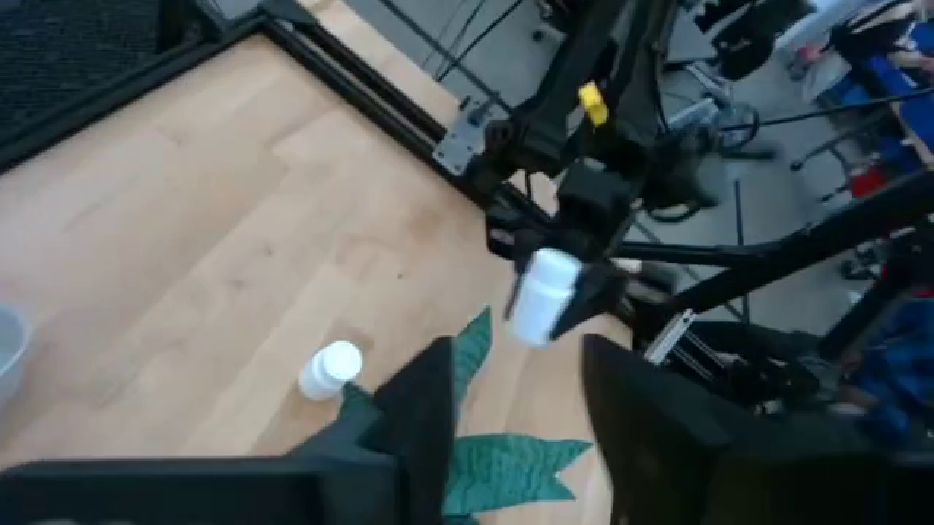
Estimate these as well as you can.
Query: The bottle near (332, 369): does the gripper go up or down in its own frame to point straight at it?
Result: down
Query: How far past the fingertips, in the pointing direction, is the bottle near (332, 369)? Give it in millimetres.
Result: approximately 255 millimetres
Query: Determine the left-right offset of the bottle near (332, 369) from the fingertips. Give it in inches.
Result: 5.1 inches to the left
